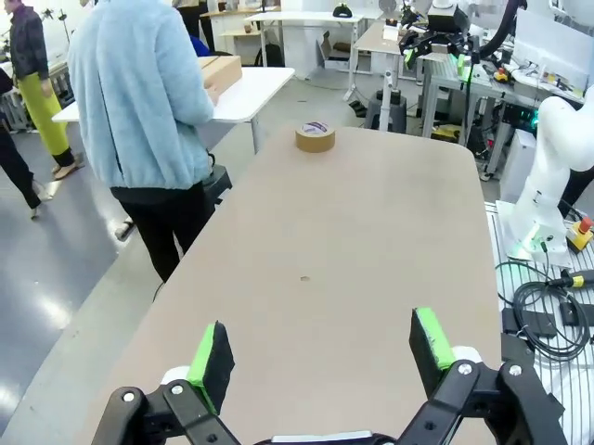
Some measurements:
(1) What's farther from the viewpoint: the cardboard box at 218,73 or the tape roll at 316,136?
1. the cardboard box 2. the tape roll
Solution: 1
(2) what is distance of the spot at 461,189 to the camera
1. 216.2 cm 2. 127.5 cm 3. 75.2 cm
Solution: 3
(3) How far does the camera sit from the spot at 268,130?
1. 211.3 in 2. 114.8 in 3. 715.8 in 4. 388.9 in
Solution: 2
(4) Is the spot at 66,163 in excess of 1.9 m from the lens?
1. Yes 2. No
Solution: 1
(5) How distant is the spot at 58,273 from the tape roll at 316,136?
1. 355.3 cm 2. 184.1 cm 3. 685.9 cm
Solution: 2
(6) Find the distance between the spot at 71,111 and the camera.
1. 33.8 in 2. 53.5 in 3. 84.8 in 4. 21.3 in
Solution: 2
